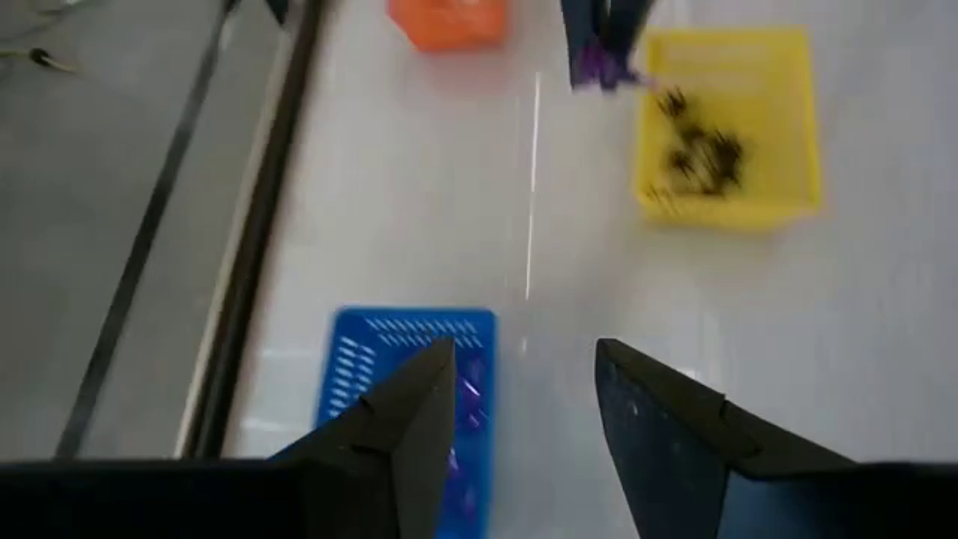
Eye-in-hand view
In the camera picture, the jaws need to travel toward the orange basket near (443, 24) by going up.
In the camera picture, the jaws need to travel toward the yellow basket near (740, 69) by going up.
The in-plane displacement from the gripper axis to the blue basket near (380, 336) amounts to 3.4 in left and 4.3 in down.
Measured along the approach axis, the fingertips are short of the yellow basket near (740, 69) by 12.4 in.
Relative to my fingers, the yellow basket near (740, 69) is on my right.
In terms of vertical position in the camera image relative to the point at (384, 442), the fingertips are further up.
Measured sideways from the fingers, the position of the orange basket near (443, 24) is 1.9 in left.
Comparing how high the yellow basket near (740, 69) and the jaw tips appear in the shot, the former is higher.
